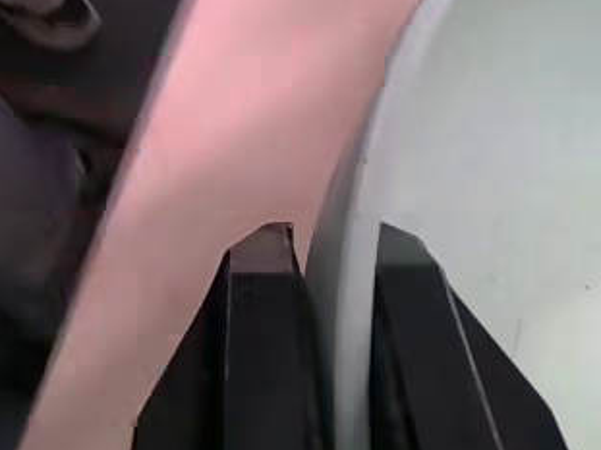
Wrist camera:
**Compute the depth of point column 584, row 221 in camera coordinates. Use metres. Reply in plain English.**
The range from the camera to point column 584, row 221 is 0.139 metres.

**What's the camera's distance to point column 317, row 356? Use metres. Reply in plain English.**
From where the picture was taken, point column 317, row 356 is about 0.074 metres away.

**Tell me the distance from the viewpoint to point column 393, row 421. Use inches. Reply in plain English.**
The z-distance from the camera to point column 393, row 421 is 2.5 inches.

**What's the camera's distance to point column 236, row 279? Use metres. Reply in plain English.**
Point column 236, row 279 lies at roughly 0.072 metres from the camera.

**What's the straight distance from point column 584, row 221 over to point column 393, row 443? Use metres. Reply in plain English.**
Between point column 584, row 221 and point column 393, row 443, the distance is 0.089 metres.

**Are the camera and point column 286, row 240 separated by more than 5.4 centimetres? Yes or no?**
yes

